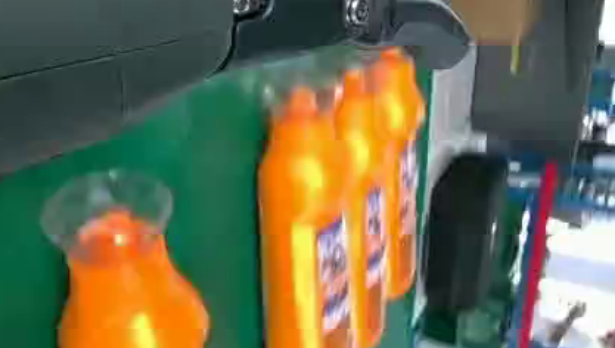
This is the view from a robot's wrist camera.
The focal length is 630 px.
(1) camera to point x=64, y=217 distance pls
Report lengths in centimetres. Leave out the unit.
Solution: 30.5
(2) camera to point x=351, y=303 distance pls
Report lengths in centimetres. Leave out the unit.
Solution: 58.2
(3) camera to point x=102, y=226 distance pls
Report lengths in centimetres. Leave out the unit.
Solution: 30.8
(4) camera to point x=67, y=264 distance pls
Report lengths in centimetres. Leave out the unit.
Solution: 32.9
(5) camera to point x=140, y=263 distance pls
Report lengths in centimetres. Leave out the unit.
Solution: 31.8
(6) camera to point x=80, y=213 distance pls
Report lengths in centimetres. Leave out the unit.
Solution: 30.8
